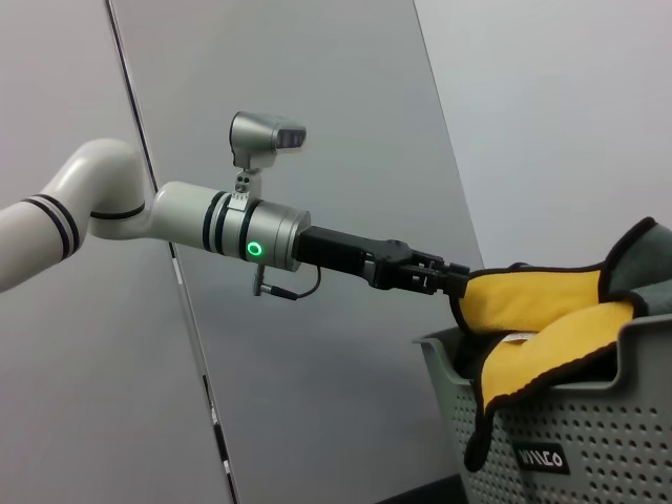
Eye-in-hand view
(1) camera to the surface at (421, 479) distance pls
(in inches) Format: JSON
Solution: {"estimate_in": 30}
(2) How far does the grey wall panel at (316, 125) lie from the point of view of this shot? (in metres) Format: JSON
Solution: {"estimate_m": 0.78}
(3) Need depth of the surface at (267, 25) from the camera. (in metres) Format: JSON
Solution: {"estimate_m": 0.77}
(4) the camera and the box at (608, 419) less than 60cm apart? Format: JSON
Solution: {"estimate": true}
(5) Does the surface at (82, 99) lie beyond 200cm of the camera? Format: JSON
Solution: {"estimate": false}
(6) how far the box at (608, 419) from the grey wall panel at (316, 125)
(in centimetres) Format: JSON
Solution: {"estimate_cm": 51}
